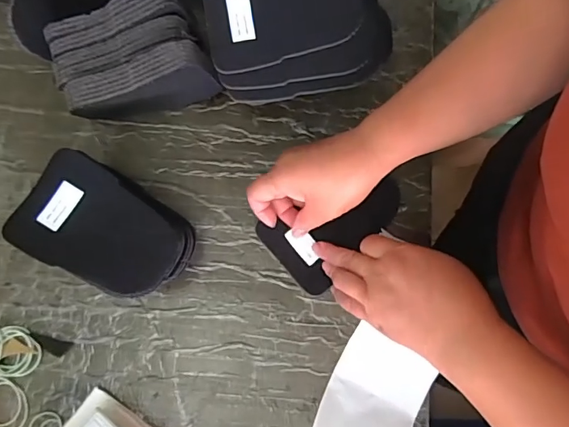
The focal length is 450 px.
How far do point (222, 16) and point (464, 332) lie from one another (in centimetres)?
33.1

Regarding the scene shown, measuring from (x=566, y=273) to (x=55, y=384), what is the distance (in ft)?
1.427

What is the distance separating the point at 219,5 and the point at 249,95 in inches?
3.25

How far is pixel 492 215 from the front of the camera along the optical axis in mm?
579

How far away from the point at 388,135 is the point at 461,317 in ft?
0.497

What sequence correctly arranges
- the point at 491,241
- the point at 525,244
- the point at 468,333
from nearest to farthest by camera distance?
the point at 468,333, the point at 525,244, the point at 491,241

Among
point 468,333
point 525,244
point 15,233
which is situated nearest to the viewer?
point 468,333

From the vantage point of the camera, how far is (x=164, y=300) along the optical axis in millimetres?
444

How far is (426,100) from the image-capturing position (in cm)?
35.7

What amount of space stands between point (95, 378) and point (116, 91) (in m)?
0.270

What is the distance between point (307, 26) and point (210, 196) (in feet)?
0.622

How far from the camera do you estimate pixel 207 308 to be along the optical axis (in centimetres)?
44.4

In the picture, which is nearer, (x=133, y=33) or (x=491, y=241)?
(x=133, y=33)

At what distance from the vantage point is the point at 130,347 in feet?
1.424

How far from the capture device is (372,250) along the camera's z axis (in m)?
0.390

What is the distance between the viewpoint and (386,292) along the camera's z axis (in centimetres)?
36.3

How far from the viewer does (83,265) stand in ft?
1.226

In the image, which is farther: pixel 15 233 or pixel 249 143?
pixel 249 143

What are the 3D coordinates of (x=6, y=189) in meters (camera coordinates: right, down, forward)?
(-0.289, -0.025, 0.466)

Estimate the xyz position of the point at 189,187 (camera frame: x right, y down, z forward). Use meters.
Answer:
(-0.099, -0.027, 0.472)

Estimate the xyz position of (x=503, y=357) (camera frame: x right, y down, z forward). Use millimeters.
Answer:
(154, 102, 320)

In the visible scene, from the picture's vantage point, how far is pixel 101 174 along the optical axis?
1.289 feet

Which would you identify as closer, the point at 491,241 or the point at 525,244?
the point at 525,244
